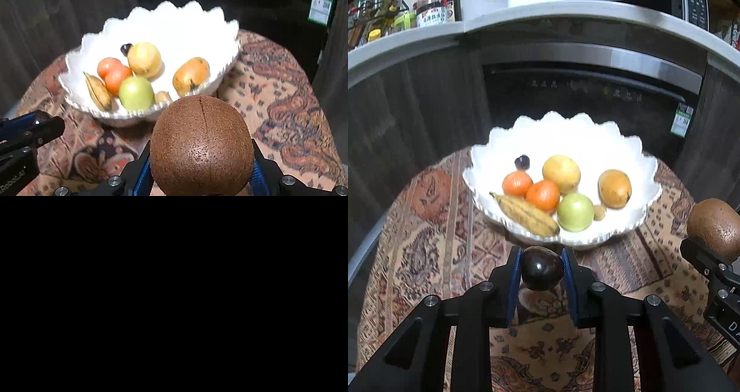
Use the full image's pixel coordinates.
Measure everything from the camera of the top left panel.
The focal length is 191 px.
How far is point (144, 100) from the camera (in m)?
0.234
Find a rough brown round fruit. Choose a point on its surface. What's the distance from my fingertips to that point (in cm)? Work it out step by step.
Where the fingertips would meet: pixel (202, 145), depth ≈ 12.9 cm
Rough brown round fruit: pixel (201, 149), depth ≈ 8.1 cm
Ahead = object depth − fingertip depth = 8.1 − 12.9 = -4.8 cm
Right of the fingertips ≈ -0.1 cm
Down from the fingertips ≈ -1.2 cm
Total distance = √(ahead² + right² + down²) = √((-4.8)² + (-0.1)² + (-1.2)²) = 4.9 cm
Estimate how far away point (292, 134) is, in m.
0.213
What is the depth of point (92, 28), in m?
0.539
